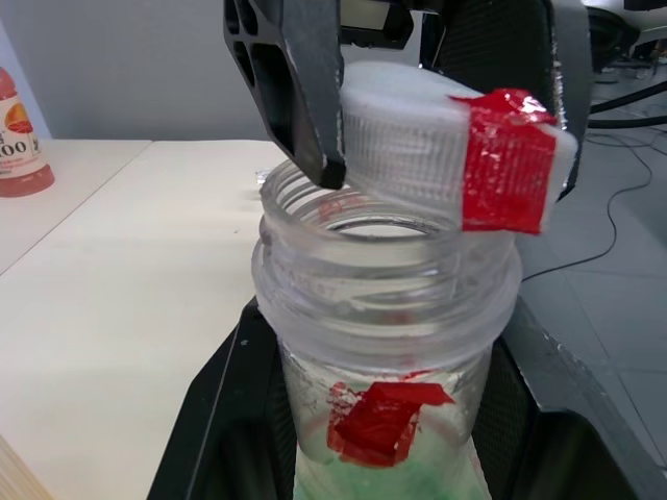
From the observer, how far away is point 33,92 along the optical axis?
2.225 feet

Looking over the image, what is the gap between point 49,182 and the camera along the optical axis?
1.595 ft

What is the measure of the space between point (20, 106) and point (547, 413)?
0.567 m

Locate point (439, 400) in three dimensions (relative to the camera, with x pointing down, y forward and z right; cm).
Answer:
(2.2, 5.9, 1.6)

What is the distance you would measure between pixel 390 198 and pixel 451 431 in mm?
38

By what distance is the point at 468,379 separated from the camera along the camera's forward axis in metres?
0.061

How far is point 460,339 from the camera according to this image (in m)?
0.057

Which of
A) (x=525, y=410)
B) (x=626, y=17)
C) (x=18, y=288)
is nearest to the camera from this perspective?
(x=525, y=410)

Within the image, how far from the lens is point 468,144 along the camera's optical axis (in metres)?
0.053

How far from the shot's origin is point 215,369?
6.3 cm

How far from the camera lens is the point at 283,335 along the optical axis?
0.062 metres

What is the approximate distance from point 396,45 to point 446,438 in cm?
11.9

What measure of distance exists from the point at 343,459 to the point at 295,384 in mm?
14

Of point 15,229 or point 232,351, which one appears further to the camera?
point 15,229

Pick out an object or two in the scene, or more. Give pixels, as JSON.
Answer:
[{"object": "white cap", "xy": [450, 154]}]

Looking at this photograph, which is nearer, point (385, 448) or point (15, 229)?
point (385, 448)

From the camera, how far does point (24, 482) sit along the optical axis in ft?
0.514

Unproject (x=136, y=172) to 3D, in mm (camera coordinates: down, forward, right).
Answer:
(-94, 519, -247)
